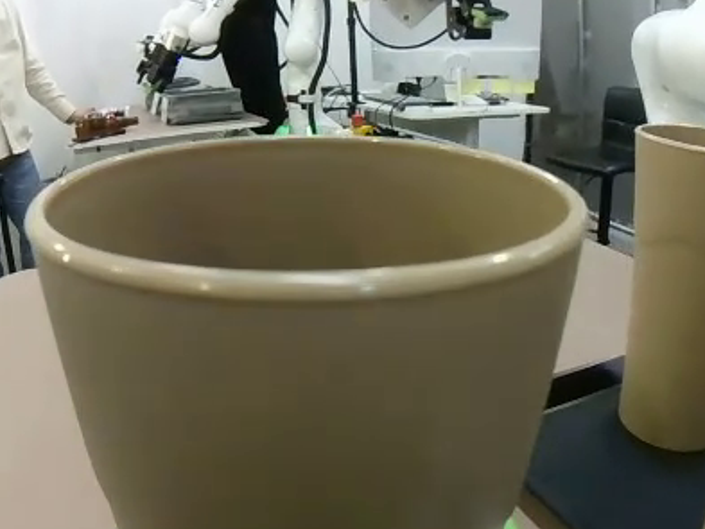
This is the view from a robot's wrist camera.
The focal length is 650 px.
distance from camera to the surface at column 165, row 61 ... 77.7 in
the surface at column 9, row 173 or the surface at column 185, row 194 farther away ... the surface at column 9, row 173
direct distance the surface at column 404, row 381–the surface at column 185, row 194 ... 2.6 in
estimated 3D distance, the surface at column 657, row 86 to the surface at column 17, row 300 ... 28.8 in
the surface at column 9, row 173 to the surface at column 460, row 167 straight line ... 88.6 in
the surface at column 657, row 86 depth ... 27.8 in
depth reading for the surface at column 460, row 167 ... 4.3 in
